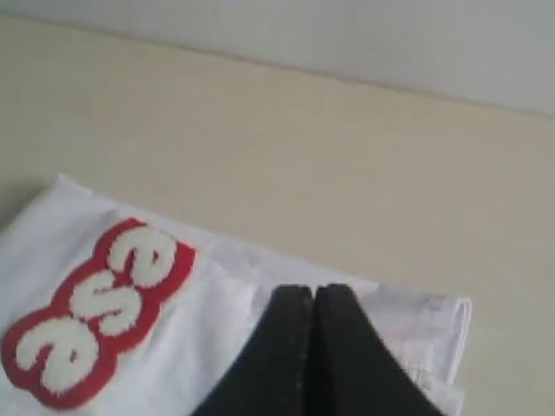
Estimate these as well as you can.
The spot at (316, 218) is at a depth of 490mm.
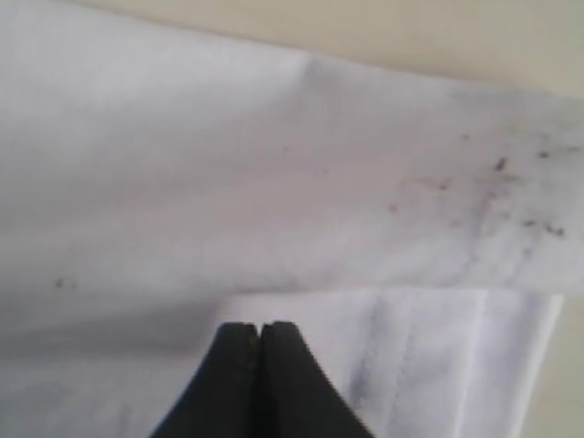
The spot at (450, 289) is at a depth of 142mm.
